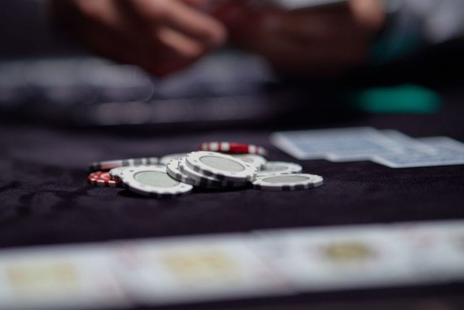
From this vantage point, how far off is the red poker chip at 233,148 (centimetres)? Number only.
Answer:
53.4
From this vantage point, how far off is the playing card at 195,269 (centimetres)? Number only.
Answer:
37.9
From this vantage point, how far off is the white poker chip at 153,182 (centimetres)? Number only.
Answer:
48.1
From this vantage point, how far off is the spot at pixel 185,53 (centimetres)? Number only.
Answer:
66.3
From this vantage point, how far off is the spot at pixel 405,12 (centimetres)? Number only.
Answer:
78.4
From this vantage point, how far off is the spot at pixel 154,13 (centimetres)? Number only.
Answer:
63.8
